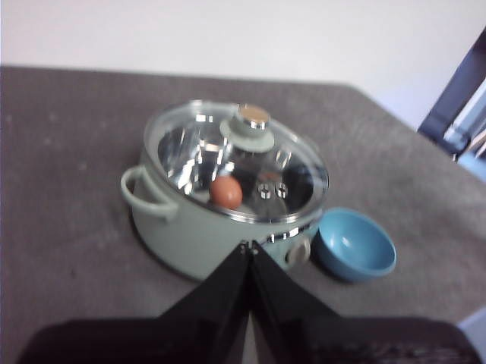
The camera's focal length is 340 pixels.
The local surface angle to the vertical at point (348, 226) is 27°.
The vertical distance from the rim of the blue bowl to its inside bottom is 4.6 centimetres.
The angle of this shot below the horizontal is 37°.
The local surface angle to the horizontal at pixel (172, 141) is 65°.
